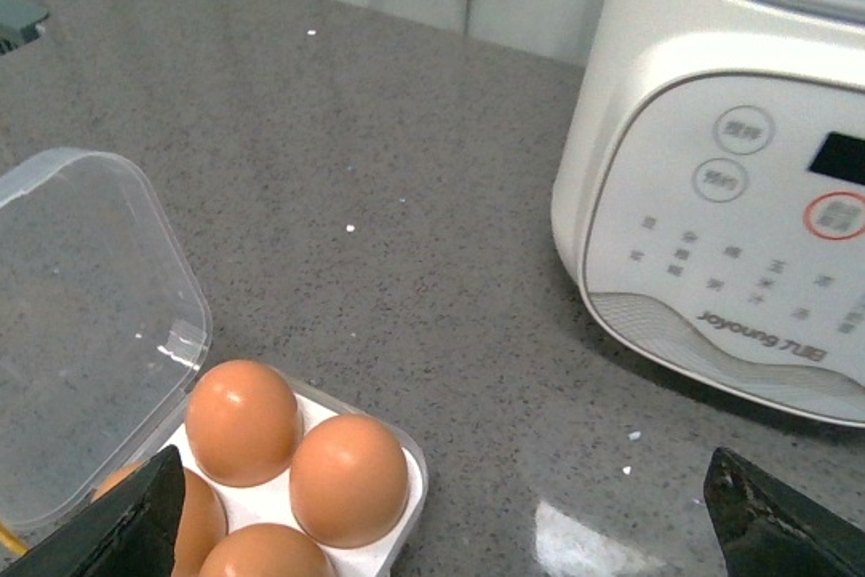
Find: distance between gripper tips and the top egg seen at <243, 421>.
1: 8 cm
2: 5 cm
3: 14 cm
4: 23 cm
Answer: 3: 14 cm
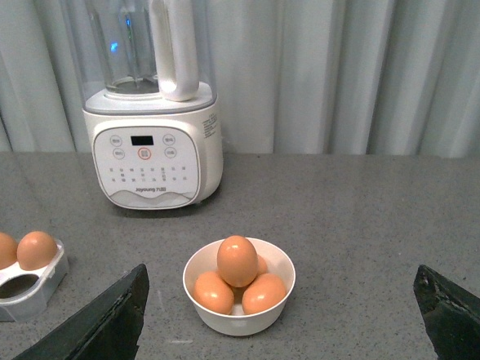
Find: distance between gripper tips and the bowl seen at <236, 324>.
1: 40 cm
2: 23 cm
3: 8 cm
4: 13 cm
Answer: 2: 23 cm
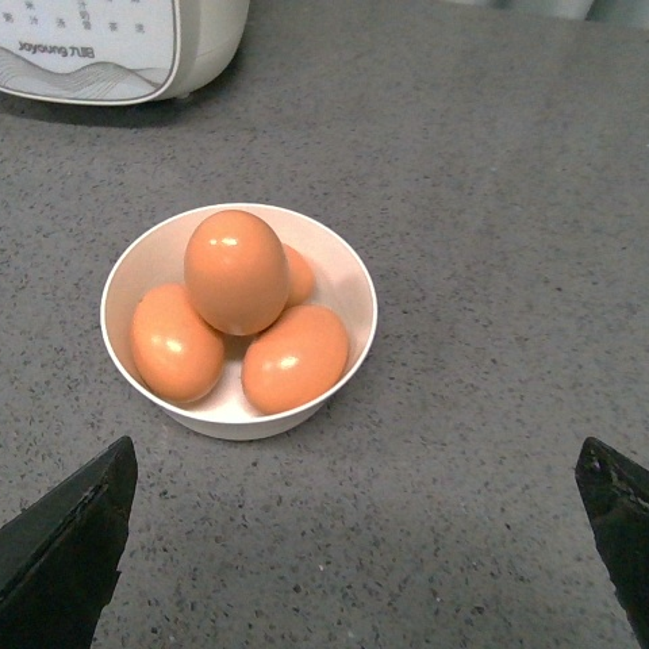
Find: distance between gripper tips and the bowl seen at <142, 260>.
1: 18 cm
2: 9 cm
Answer: 1: 18 cm
